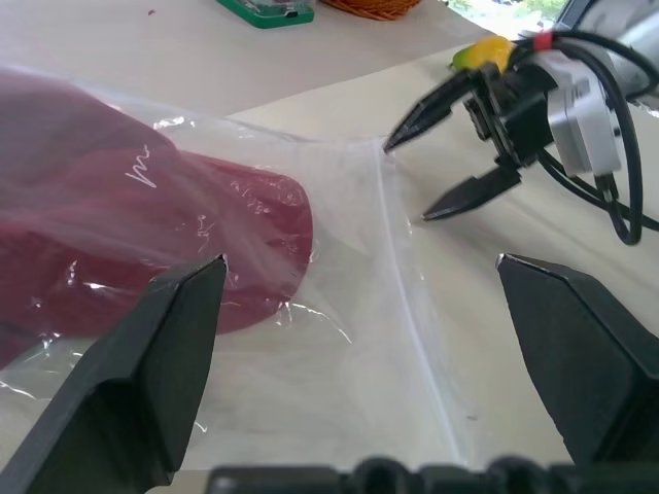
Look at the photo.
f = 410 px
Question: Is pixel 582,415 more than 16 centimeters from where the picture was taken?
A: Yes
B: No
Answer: B

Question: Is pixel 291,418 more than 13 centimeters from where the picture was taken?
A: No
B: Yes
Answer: B

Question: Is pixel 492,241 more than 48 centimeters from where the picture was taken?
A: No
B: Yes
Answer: A

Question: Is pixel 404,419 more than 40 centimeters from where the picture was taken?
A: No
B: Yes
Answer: A

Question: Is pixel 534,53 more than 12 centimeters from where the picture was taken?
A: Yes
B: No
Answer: A

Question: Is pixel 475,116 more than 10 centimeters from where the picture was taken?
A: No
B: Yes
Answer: B

